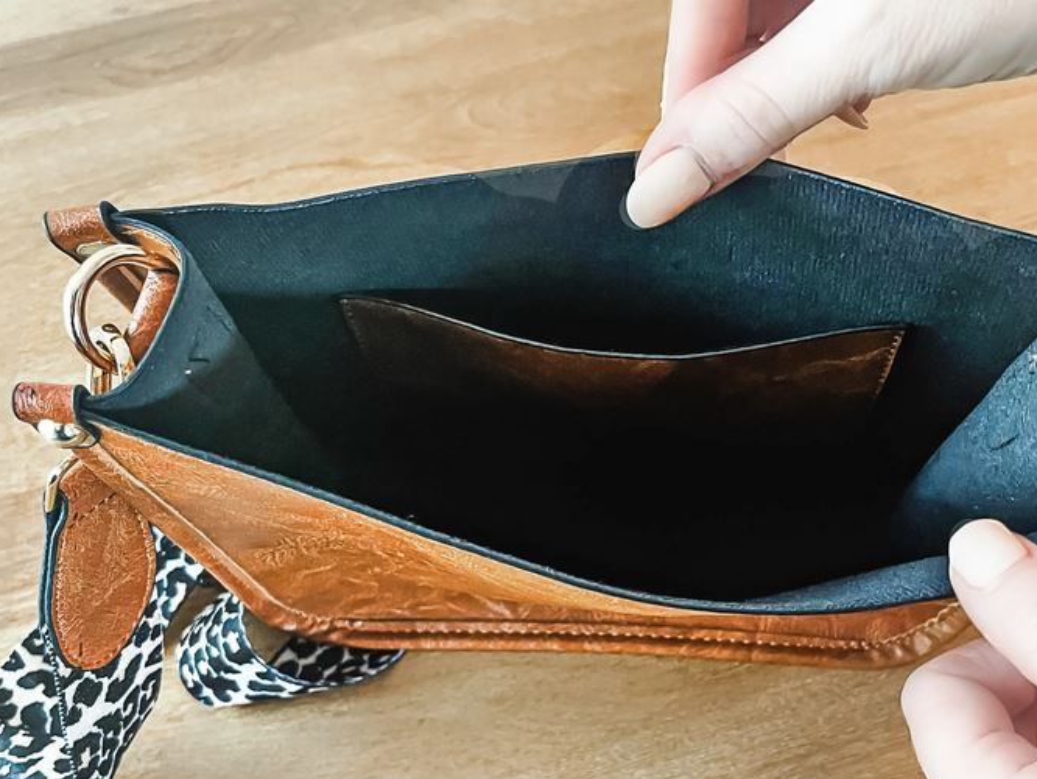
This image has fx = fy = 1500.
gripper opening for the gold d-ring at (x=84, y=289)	2.5 cm
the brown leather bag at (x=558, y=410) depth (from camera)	38.0 cm
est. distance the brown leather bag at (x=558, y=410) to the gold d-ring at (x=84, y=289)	11.8 cm
